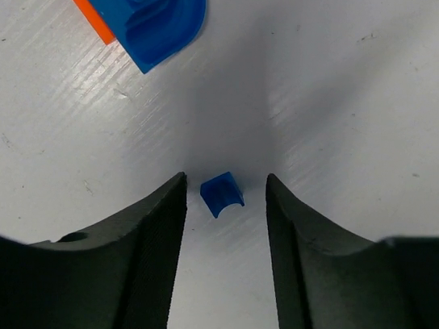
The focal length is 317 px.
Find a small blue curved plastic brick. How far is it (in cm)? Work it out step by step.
Pixel: (222, 195)
Edges: (205, 202), (239, 187)
Span in pixels = sqrt((239 - 205)^2 + (202 - 187)^2) = 37 px
Real span: about 1.8 cm
Depth = focal length * real span / span in pixels = 317 * 1.8 / 37 = 15.4 cm
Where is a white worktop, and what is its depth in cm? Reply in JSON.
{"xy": [368, 106], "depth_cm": 14.5}
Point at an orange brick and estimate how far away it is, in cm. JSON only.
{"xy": [87, 8], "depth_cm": 11.0}
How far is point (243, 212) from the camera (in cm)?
16.0
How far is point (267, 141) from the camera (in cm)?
14.7
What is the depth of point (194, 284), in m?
0.17
